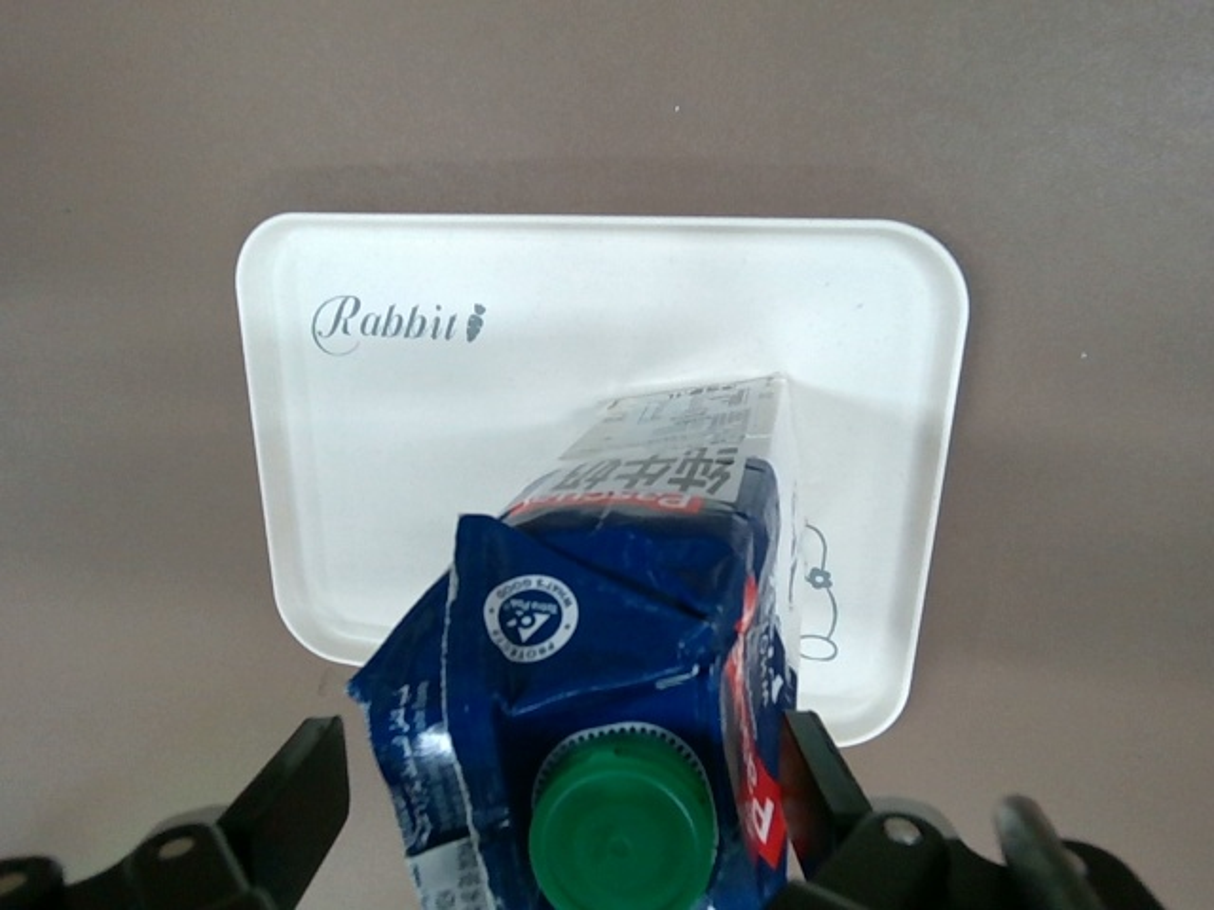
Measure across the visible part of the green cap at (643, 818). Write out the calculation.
Real span ≈ 3.1 cm
Endpoints: (532, 818), (716, 818)
Span in the image = 716 − 532 = 184 px
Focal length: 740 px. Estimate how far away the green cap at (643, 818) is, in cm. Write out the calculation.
Depth = focal length × real span ÷ span in the image = 740 × 3.1 ÷ 184 = 12.5 cm
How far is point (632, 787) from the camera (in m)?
0.119
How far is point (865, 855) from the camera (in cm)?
9.9
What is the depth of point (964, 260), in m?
0.265
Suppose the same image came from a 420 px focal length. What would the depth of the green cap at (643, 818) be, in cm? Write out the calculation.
Depth = focal length × real span ÷ span in the image = 420 × 3.1 ÷ 184 = 7.1 cm
